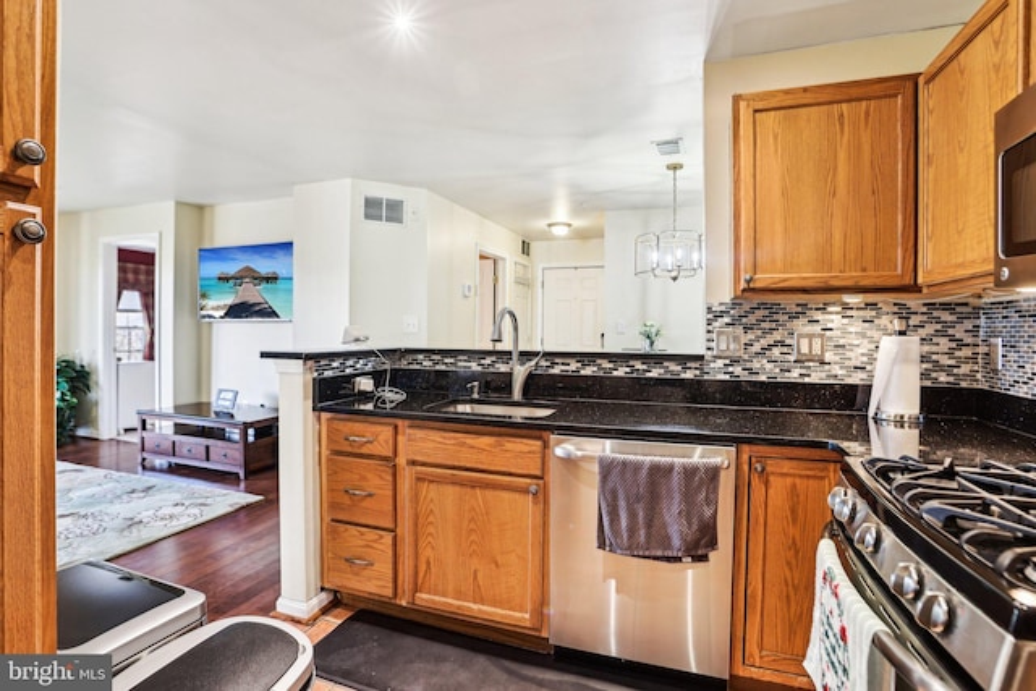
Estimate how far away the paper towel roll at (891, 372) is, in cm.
182.8
